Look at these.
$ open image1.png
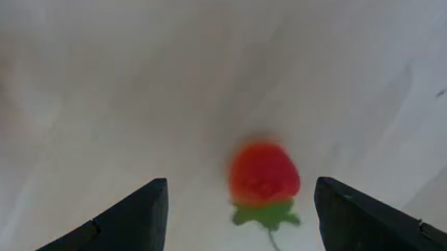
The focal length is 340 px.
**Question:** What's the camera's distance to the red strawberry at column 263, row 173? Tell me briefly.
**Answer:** Looks like 133 mm.

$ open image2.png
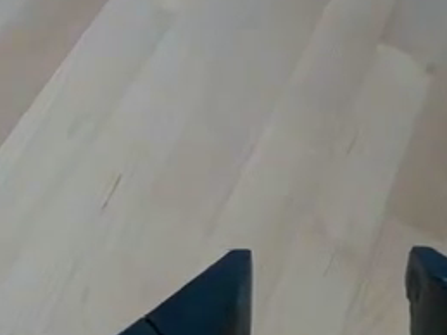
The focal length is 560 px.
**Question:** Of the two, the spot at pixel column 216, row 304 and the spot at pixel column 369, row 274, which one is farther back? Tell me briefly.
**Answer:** Probably the spot at pixel column 369, row 274.

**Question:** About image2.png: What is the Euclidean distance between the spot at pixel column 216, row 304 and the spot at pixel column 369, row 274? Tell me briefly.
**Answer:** Looks like 280 mm.

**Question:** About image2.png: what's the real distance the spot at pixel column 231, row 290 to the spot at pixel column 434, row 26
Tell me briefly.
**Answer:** Somewhere around 397 mm.

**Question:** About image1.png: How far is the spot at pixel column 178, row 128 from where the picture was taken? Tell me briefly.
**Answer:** Around 126 mm.

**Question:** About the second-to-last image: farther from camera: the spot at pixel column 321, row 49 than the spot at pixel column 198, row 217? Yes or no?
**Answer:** No

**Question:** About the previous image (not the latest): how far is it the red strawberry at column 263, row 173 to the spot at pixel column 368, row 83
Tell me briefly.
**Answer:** Best guess: 51 mm.

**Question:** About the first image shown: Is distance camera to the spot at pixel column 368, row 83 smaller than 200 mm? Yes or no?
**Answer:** Yes

